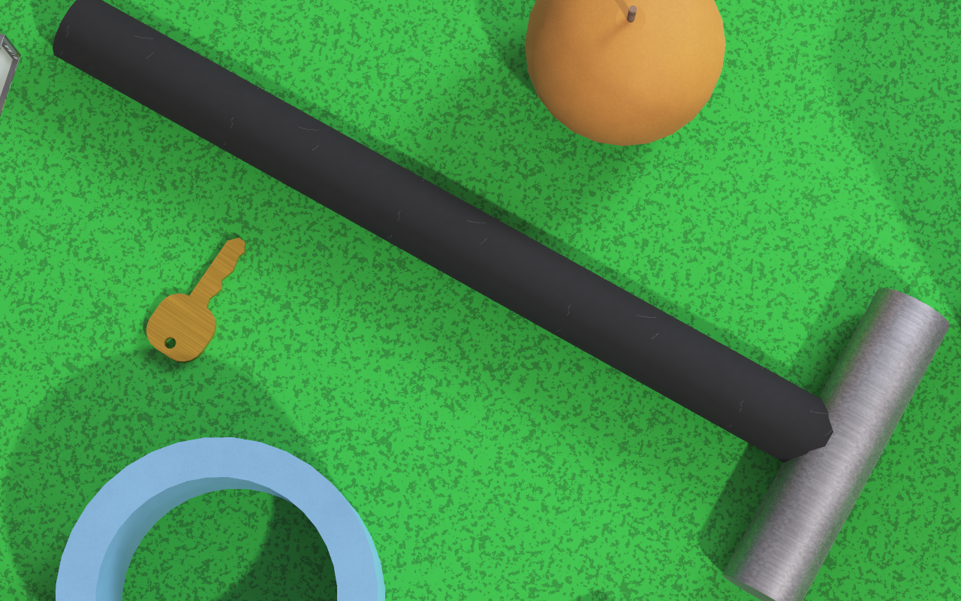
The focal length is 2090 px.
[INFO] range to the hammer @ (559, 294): 694 mm
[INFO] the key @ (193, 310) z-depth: 716 mm
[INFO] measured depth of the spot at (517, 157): 728 mm
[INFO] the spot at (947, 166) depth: 726 mm
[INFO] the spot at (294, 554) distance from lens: 705 mm
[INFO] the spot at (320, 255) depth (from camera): 722 mm
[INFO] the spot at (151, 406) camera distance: 714 mm
